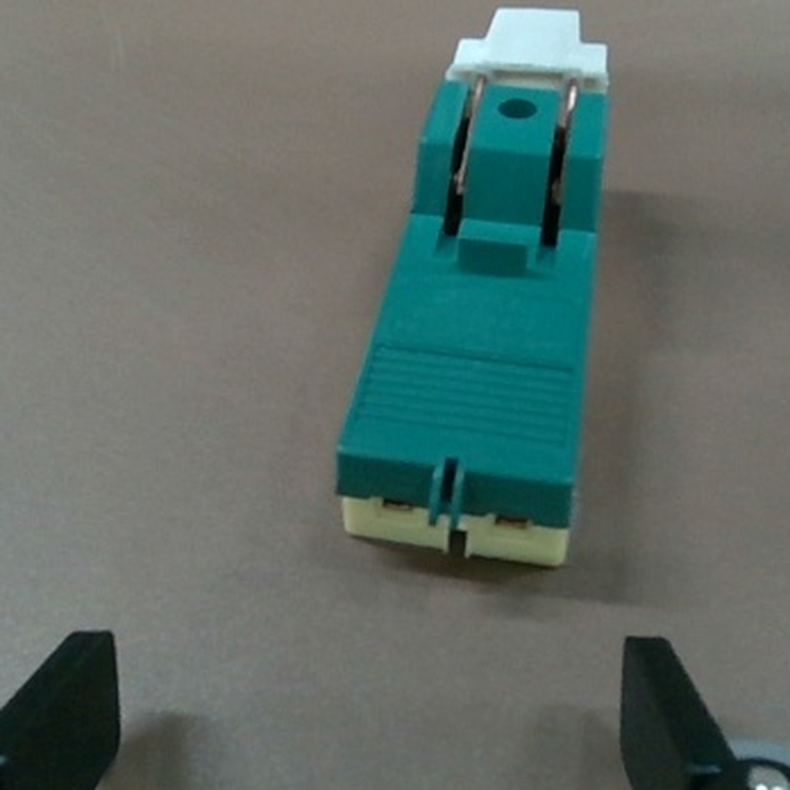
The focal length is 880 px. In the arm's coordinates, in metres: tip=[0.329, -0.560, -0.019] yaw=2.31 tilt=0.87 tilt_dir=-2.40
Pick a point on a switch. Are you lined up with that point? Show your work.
Switch: pixel (475, 357)
Going straight down, the gripper lands at: (369, 687)
Gap right in the picture ≈ 0.021 m
Gap up in the picture ≈ 0.048 m
Picture right, in the arm's axes = (cos(yaw), sin(yaw)) = (cos(2.31), sin(2.31)) = (-0.674, 0.739)
Picture up, in the arm's axes = (-sin(yaw), cos(yaw)) = (-0.739, -0.674)
Move = gap right × picture right + gap up × picture up = 0.021 × (-0.674, 0.739) + 0.048 × (-0.739, -0.674) = (-0.050, -0.017) m
Goal = tip + move = (0.329, -0.560) + (-0.050, -0.017) = (0.279, -0.577) m
Distance to move = √((-0.050)² + (-0.017)²) = 0.053 m
Lined up (within 0.02 m)? 0.053 ≥ 0.02, so no
